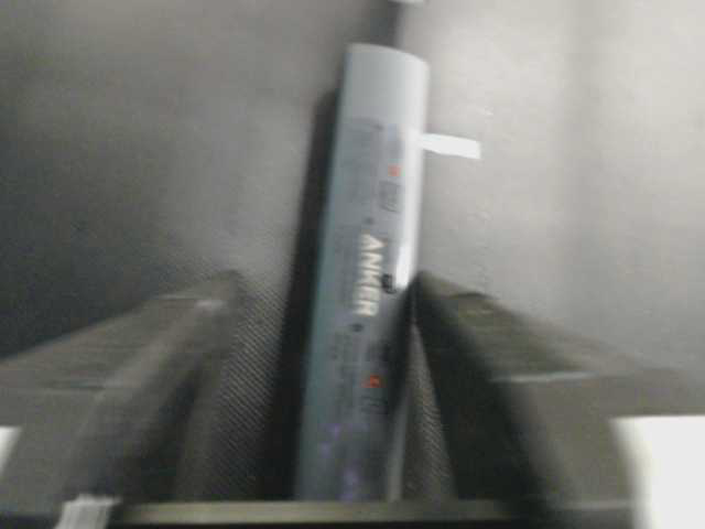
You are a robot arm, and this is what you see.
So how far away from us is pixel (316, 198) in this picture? 15.1 cm.
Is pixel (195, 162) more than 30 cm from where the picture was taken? No.
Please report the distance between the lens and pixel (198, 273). 14.8 cm.
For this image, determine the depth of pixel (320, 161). 15.5 cm.
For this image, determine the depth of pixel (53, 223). 13.9 cm.
